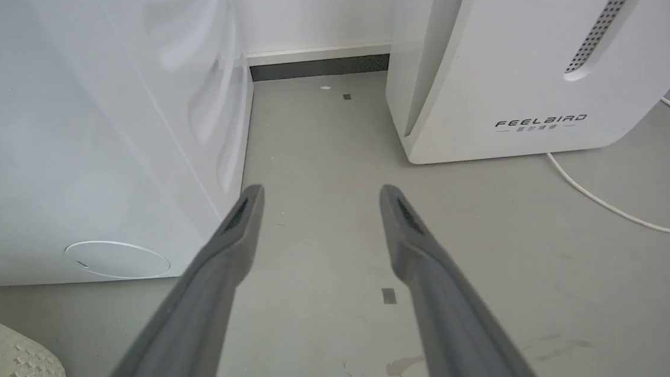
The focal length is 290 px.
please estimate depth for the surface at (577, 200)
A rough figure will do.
19 in.
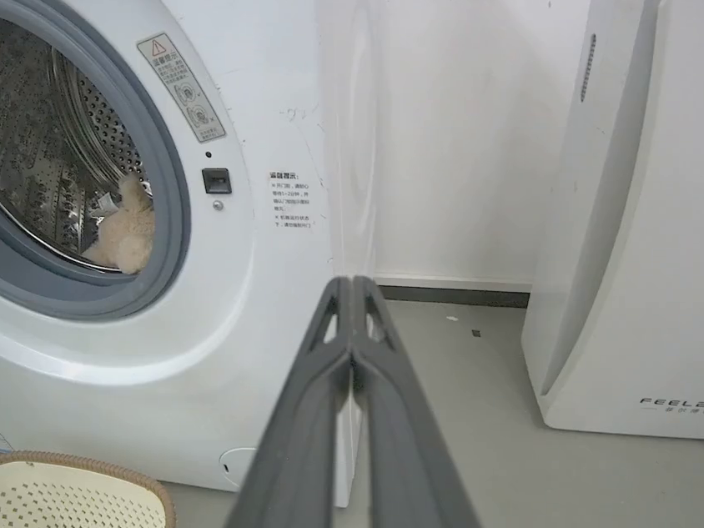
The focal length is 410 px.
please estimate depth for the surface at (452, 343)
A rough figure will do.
34 in.
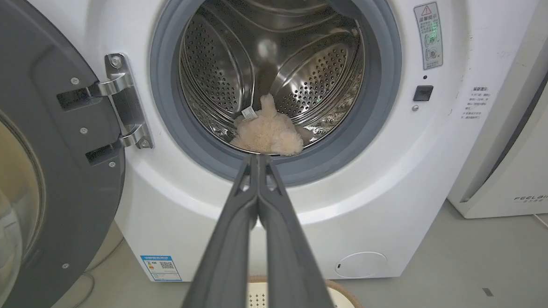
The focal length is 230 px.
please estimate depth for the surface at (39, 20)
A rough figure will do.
8 in.
